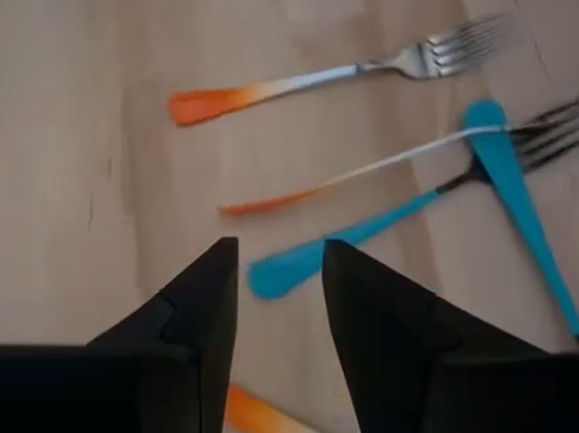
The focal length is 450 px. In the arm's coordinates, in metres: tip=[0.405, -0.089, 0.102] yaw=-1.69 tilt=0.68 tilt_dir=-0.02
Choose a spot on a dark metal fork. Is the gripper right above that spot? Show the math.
Dark metal fork: pixel (568, 125)
Where the gripper would land: (287, 301)
Error right in the image ≈ 0.141 m
Error up in the image ≈ 0.082 m
Image right, in the arm's axes = (cos(yaw), sin(yaw)) = (cos(-1.69), sin(-1.69)) = (-0.119, -0.993)
Image up, in the arm's axes = (-sin(yaw), cos(yaw)) = (0.993, -0.119)
Move = error right * image right + error up * image up = 0.141 * (-0.119, -0.993) + 0.082 * (0.993, -0.119) = (0.065, -0.150) m
New position = tip + move = (0.405, -0.089) + (0.065, -0.150) = (0.470, -0.239) m
Length of the move = sqrt(0.065^2 + (-0.150)^2) = 0.163 m
Lined up (within 0.02 m)? 0.163 >= 0.02, so no
